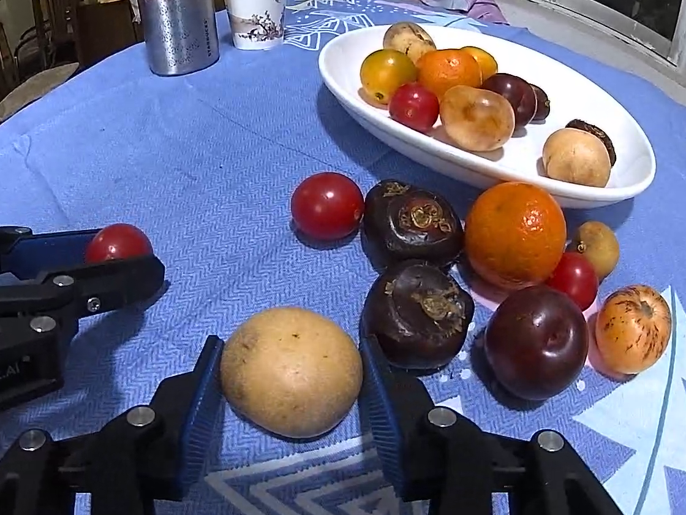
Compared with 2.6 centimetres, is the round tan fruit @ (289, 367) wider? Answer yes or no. yes
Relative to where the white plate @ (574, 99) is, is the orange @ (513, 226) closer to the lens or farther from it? closer
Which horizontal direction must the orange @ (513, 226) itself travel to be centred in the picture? left
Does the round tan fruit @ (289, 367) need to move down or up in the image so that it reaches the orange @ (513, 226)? up
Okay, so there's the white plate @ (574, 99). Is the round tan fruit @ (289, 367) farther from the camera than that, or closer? closer
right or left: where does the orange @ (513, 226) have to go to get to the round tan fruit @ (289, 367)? left
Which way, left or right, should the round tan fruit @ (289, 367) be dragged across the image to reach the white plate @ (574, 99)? right
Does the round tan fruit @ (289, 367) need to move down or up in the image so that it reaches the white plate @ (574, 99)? up
